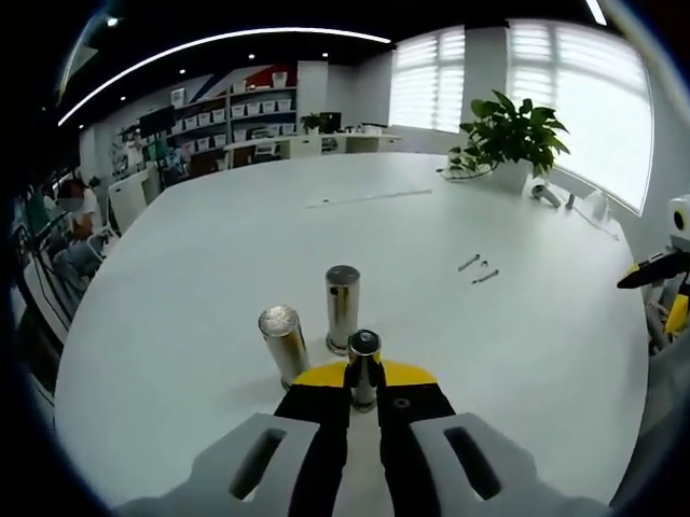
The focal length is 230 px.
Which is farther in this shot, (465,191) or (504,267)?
(465,191)

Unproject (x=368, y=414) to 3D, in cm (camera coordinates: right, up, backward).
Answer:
(0.5, -9.3, -11.8)

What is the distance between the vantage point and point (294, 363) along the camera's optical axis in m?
0.110

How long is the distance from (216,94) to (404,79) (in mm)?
3810

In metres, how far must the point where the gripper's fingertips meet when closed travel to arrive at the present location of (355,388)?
0.013

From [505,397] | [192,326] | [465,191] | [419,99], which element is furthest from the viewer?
[419,99]

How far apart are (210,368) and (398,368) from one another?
0.137 metres

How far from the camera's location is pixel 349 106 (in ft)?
14.931

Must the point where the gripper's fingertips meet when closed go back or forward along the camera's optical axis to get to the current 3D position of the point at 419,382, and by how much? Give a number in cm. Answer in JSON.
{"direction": "back", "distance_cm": 3.1}

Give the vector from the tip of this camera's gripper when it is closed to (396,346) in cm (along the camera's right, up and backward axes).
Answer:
(2.4, -0.4, -4.8)

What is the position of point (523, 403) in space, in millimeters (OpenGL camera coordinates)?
(120, -103, -112)

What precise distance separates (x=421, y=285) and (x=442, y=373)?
0.319 feet

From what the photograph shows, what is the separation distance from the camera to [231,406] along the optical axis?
0.362 ft

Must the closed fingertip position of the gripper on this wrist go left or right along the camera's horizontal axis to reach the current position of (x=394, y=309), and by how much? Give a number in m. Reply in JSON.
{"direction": "right", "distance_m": 0.026}

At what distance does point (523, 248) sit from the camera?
0.993 ft

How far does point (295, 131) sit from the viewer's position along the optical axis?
430.9 centimetres

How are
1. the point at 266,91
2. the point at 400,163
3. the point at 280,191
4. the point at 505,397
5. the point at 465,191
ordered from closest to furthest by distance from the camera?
the point at 505,397, the point at 280,191, the point at 465,191, the point at 400,163, the point at 266,91

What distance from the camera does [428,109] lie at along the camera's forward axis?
2799mm

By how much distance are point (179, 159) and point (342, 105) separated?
12.344ft

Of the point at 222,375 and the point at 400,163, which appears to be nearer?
the point at 222,375

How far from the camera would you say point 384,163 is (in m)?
0.781

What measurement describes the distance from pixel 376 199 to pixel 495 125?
1.884 ft

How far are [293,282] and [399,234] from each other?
16.3 centimetres

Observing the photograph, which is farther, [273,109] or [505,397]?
[273,109]

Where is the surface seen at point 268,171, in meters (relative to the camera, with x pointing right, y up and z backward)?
(-0.297, 0.298, -0.660)

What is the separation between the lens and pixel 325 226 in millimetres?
323

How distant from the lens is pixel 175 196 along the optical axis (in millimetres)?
498
